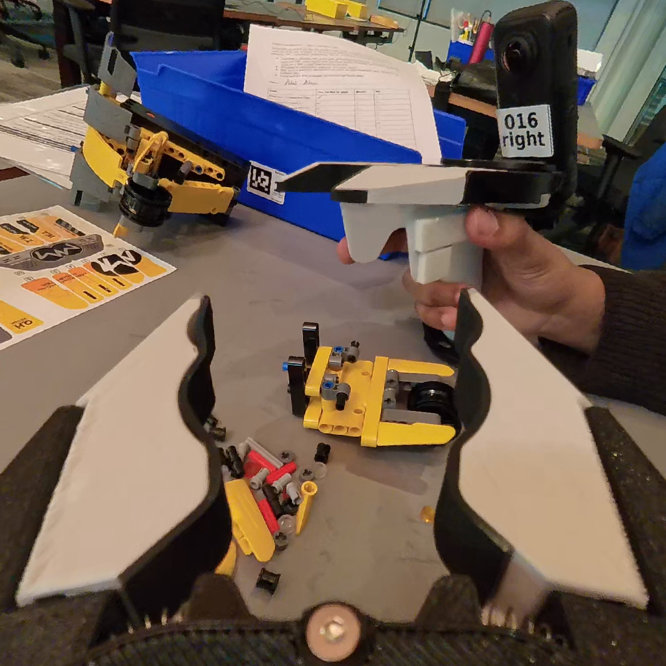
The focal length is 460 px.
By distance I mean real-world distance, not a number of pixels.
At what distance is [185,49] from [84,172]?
1.924m

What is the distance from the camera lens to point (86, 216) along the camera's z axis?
379mm

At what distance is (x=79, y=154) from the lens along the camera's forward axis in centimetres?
35.2

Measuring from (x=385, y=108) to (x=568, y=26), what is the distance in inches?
12.10

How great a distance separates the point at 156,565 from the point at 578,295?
304 millimetres

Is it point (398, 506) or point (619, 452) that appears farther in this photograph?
point (398, 506)

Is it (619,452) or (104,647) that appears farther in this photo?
(619,452)

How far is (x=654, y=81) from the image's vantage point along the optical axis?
4.972m

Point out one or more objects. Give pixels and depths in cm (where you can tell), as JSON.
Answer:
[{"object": "blue bin", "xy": [208, 113], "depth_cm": 41.6}, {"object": "black wheel", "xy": [431, 400], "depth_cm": 24.6}, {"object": "large yellow brick model", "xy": [154, 161]}, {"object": "grey table", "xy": [297, 267], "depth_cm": 38.4}]

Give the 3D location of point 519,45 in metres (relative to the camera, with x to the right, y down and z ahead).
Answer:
(0.106, -0.163, 0.261)

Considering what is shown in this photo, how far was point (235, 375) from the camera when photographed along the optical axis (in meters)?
0.270

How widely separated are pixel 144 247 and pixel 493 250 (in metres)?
0.256

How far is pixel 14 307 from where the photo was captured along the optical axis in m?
0.274

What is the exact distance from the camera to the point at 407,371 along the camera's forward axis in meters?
0.271

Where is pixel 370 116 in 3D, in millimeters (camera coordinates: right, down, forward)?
(44, -247, 527)

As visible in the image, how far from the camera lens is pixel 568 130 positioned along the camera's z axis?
0.891 feet

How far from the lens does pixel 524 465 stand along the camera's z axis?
0.077 meters
